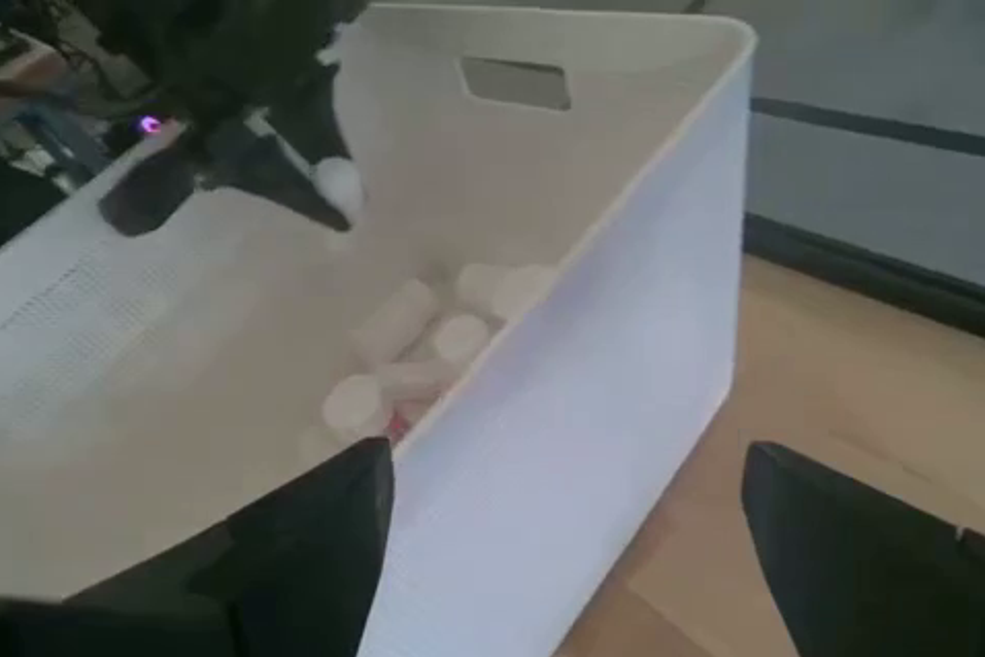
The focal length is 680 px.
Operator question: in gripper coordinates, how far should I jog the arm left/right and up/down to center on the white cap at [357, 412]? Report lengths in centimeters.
left: 9.9 and down: 10.4
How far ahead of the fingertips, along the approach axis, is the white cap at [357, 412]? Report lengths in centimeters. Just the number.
26.4
